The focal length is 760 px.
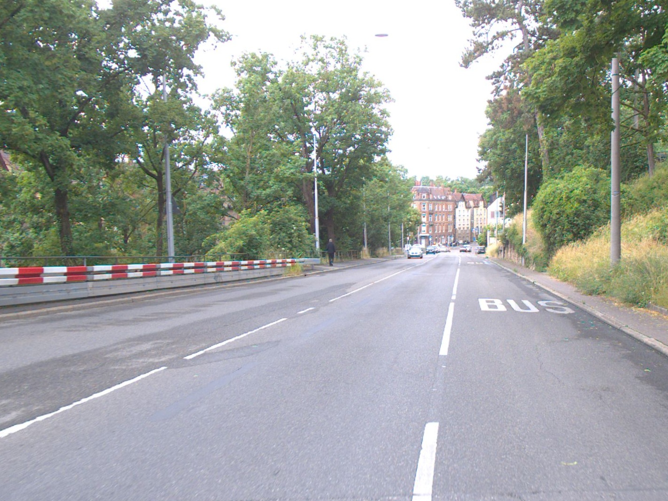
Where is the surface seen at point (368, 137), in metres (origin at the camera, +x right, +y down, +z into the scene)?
(2.97, -9.29, 65.17)

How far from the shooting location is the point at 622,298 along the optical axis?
18.1 metres

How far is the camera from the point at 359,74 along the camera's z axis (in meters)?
53.5

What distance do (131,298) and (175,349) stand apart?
29.1 ft

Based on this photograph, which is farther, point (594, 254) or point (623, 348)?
point (594, 254)

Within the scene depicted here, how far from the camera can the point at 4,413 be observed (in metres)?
6.80

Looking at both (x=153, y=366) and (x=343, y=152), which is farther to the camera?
(x=343, y=152)

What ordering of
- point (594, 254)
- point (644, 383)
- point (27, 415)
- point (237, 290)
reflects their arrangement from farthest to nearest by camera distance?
point (594, 254), point (237, 290), point (644, 383), point (27, 415)

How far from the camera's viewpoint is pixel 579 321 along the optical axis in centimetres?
1568

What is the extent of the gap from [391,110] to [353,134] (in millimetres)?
6532

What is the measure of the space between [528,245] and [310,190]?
17557 millimetres

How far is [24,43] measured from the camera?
1996 cm

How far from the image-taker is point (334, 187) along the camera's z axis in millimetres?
66305

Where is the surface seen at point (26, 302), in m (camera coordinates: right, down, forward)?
(-6.10, 0.97, 15.54)

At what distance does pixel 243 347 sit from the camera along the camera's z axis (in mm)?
10968

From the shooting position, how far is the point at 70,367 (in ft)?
29.8

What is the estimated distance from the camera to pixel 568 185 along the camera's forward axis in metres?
39.7

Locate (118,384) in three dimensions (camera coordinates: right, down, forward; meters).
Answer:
(-2.24, 1.33, 8.15)

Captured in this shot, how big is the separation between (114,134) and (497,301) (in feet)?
50.1

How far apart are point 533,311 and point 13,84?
12662 mm

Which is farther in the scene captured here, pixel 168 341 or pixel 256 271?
pixel 256 271

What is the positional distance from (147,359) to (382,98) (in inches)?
2207

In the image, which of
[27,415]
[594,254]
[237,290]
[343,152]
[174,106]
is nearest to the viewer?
[27,415]
